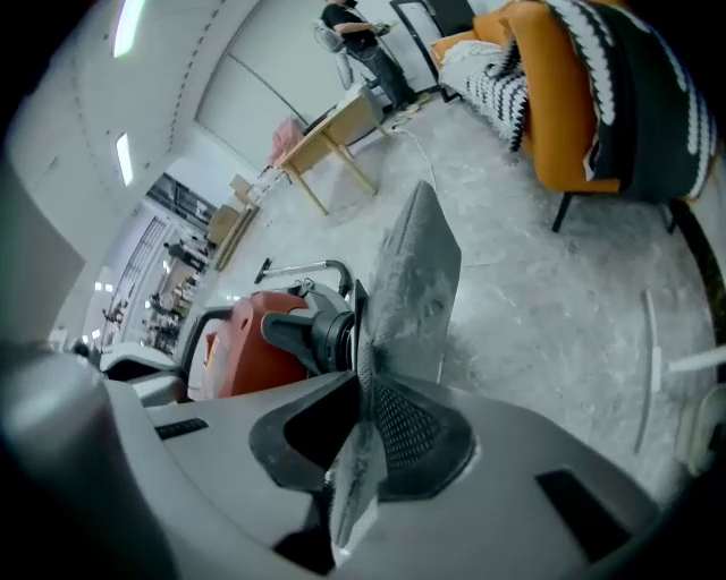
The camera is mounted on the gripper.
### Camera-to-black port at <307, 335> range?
approximately 13.9 cm

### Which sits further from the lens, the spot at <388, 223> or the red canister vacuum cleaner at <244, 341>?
the spot at <388, 223>

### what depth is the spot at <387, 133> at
approximately 130.2 cm

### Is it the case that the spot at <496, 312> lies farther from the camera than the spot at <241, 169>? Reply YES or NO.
NO

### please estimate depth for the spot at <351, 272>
approximately 75.0 cm

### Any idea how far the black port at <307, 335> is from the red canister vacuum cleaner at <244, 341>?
approximately 5.2 cm

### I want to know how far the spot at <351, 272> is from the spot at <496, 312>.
approximately 56.2 cm

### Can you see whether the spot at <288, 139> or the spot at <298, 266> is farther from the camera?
the spot at <288, 139>

